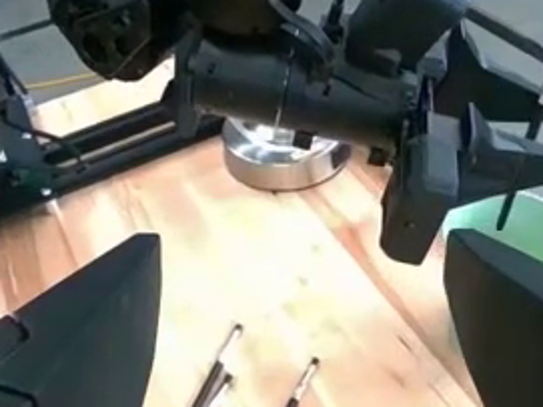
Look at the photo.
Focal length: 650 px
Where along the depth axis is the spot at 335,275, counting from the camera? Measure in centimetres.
around 55 cm
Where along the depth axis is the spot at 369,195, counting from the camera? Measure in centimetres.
around 61 cm
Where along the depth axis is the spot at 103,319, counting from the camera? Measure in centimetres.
around 8 cm
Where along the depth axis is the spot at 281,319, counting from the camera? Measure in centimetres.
around 52 cm
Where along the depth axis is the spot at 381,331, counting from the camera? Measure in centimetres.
around 51 cm
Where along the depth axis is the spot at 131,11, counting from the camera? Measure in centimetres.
around 32 cm
